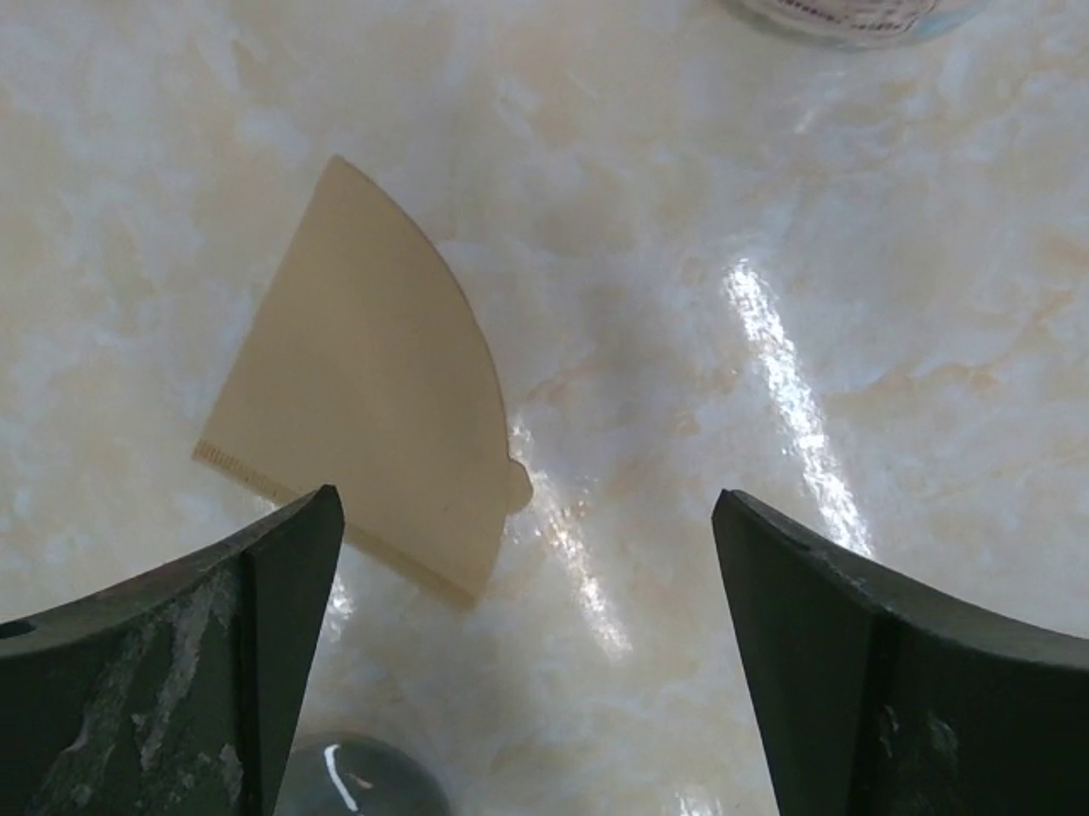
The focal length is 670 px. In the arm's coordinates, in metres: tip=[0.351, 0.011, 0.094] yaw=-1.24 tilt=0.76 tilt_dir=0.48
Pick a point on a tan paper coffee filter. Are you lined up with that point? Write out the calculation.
Tan paper coffee filter: pixel (361, 390)
Going straight down, the gripper lands at: (561, 444)
Error right in the picture ≈ -0.068 m
Error up in the picture ≈ 0.017 m
Picture right, in the arm's axes = (cos(yaw), sin(yaw)) = (cos(-1.24), sin(-1.24)) = (0.325, -0.946)
Picture up, in the arm's axes = (-sin(yaw), cos(yaw)) = (0.946, 0.325)
Move = error right × picture right + error up × picture up = -0.068 × (0.325, -0.946) + 0.017 × (0.946, 0.325) = (-0.006, 0.070) m
Target = tip + move = (0.351, 0.011) + (-0.006, 0.070) = (0.345, 0.081) m
Length of the move = √((-0.006)² + 0.070²) = 0.070 m
Lined up (within 0.02 m)? 0.070 ≥ 0.02, so no
